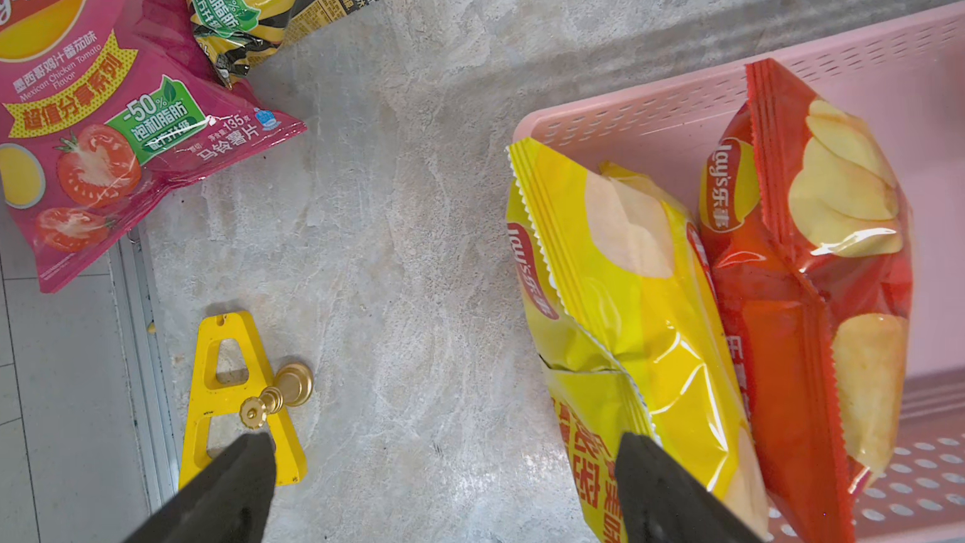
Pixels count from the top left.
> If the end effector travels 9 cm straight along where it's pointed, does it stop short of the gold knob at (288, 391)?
Yep
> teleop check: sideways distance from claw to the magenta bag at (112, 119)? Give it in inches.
8.7 in left
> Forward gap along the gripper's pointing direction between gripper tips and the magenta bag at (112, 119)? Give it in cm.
21.4 cm
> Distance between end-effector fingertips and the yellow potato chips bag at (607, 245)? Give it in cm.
9.1 cm
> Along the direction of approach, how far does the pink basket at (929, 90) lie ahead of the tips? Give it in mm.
251 mm
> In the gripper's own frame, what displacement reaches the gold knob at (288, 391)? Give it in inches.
4.6 in left / 6.5 in down / 6.3 in forward
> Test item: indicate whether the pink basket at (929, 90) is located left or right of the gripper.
Right
